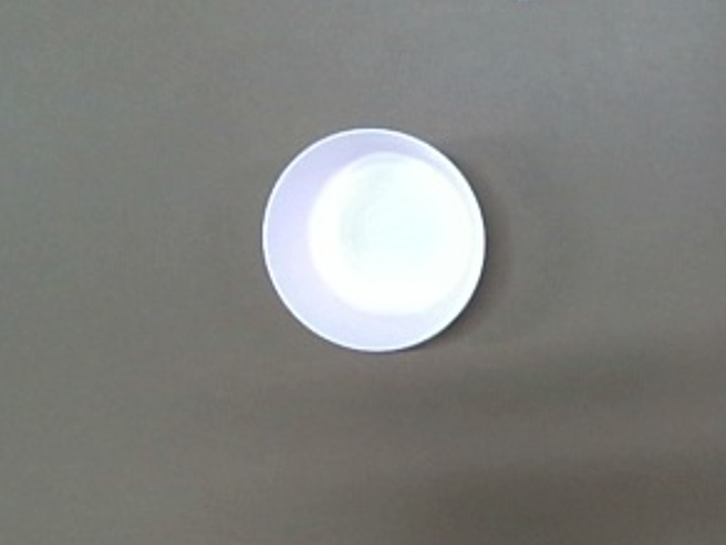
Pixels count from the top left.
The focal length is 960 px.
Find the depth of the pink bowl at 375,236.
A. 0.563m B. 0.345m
A
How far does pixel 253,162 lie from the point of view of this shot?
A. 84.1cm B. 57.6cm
B
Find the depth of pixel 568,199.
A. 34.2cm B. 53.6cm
B
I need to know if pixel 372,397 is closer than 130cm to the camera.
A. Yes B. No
A
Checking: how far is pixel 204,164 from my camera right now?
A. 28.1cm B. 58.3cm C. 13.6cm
B
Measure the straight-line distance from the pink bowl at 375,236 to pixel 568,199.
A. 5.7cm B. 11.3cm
B
